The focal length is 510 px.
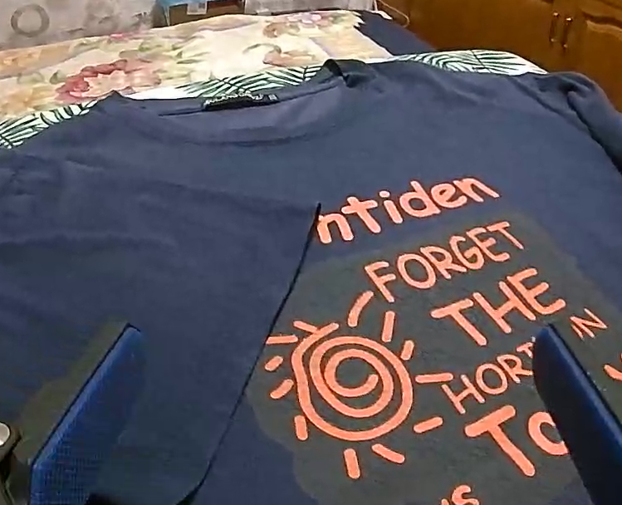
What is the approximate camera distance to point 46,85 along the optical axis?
39.66 inches

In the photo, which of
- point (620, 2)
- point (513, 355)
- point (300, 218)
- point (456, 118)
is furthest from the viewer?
point (620, 2)

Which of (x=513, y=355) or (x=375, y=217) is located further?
(x=375, y=217)

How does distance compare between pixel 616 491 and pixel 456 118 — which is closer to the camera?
pixel 616 491

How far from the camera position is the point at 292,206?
0.283 metres

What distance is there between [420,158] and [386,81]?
11.9 centimetres

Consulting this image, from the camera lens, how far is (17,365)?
0.617 feet

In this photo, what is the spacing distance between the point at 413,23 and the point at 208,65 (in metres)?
1.208

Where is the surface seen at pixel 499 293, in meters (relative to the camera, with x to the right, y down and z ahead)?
(0.091, 0.021, 0.239)

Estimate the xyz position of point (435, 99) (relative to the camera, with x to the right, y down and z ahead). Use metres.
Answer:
(0.101, -0.123, 0.395)

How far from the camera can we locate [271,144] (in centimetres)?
33.1

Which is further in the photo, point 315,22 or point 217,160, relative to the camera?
point 315,22

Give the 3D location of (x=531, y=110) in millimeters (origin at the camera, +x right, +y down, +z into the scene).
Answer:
(187, -118, 394)

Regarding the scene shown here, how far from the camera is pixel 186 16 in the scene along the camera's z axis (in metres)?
1.669

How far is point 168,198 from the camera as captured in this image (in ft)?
0.923

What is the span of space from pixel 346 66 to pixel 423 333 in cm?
28.0

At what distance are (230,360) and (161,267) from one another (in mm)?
64

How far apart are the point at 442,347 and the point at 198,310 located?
0.352 ft

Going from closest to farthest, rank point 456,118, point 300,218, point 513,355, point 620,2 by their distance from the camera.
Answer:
point 513,355, point 300,218, point 456,118, point 620,2

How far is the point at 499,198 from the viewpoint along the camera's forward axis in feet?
0.981

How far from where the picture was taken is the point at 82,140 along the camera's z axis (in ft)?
1.059

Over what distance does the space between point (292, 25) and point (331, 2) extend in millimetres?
862

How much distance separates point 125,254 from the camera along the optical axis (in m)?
0.244
